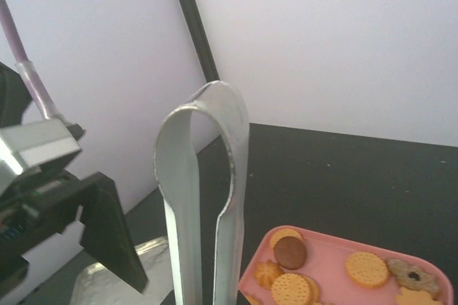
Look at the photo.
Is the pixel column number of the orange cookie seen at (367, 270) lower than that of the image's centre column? no
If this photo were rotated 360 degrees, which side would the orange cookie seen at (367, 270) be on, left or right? right
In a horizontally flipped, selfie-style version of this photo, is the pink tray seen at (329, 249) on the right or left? left
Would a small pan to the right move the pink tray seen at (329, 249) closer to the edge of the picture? no
